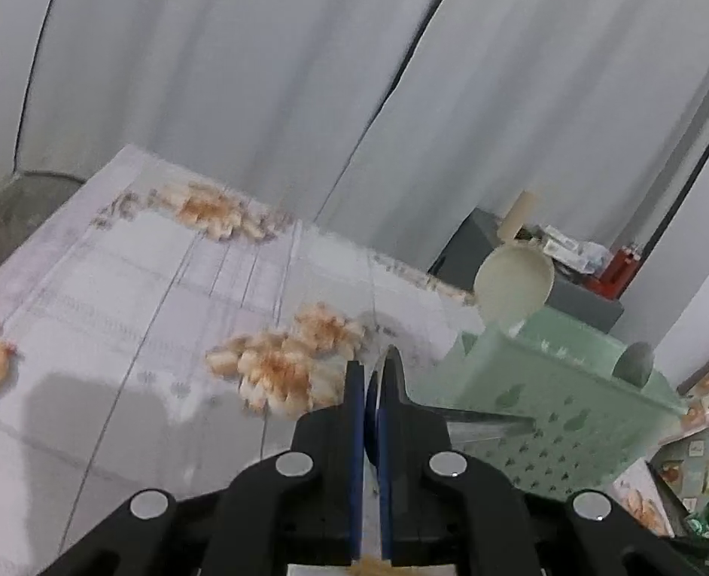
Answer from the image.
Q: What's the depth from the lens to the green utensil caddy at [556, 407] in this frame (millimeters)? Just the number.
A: 270
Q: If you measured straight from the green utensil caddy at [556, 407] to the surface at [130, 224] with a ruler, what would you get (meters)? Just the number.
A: 0.403
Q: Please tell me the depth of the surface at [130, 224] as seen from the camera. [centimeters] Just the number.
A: 41.5
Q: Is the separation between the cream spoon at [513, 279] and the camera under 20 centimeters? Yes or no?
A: no
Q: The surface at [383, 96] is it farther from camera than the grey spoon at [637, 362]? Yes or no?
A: yes
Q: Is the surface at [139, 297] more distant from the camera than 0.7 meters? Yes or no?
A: no
